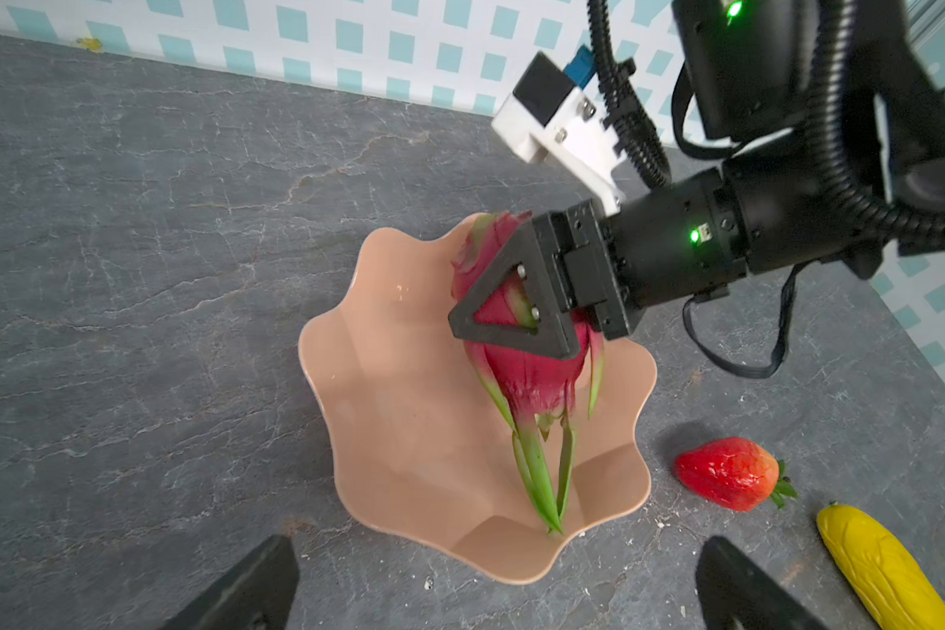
Input: If you scatter-plot the objects' pixel coordinates on matplotlib's default y-up axes without inverting them, which of the yellow bumpy fruit at (896,588) or the magenta dragon fruit at (532,369) is plotted higher?
Output: the yellow bumpy fruit
Input: Judging by the camera image, is 'the gripper is not to the right of the strawberry at (728,474)' false or true?
Output: true
Input: From the camera's angle, does the yellow bumpy fruit at (896,588) head right if it's pushed at the strawberry at (728,474)?
Output: no
